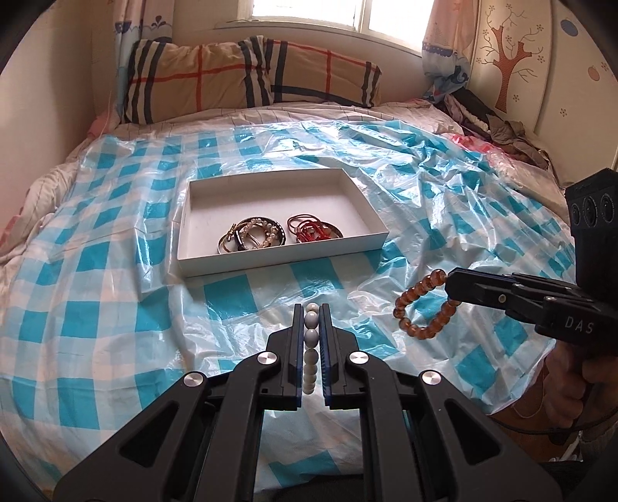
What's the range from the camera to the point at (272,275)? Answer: 11.6 in
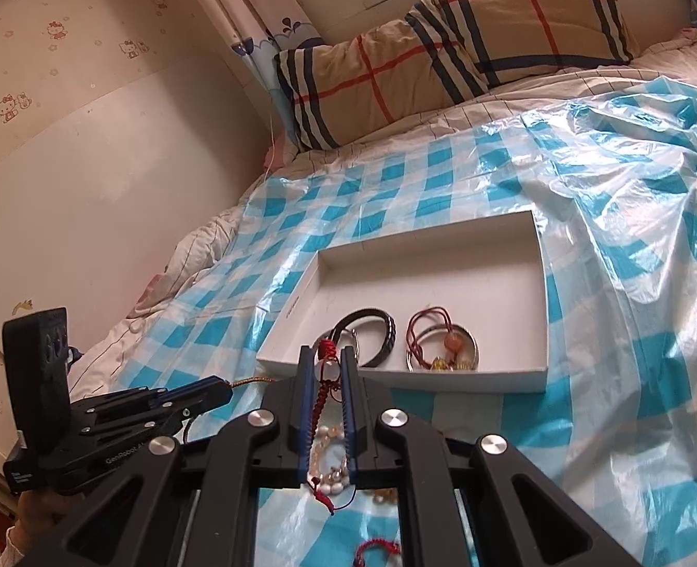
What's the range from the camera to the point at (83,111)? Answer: 24.4 in
